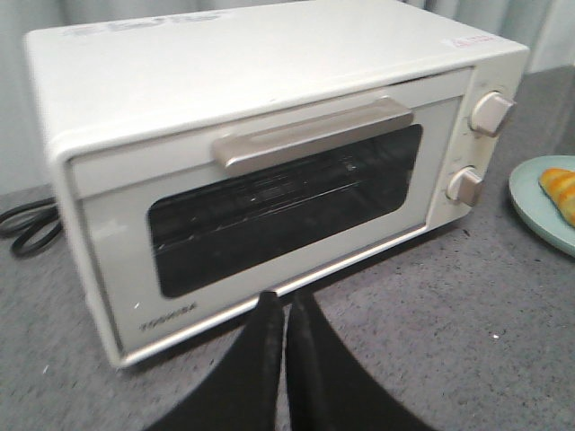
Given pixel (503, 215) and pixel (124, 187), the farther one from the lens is pixel (503, 215).
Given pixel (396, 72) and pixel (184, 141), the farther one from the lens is pixel (396, 72).
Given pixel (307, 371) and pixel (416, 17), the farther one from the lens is pixel (416, 17).
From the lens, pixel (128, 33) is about 14.0 inches away.
